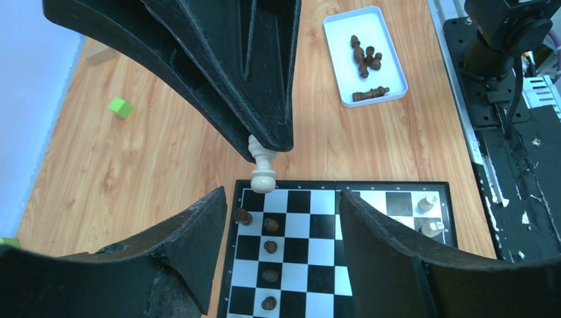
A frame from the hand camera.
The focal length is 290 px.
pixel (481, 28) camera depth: 34 cm
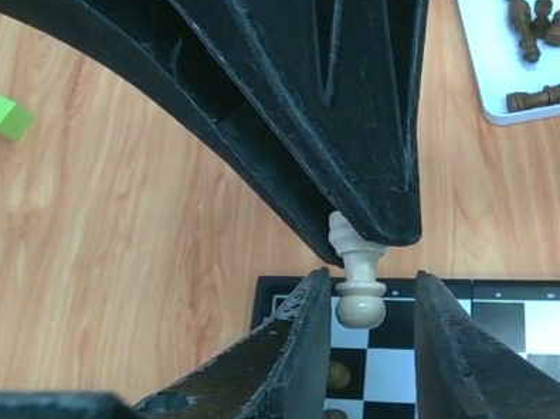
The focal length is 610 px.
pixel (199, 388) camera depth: 8 cm
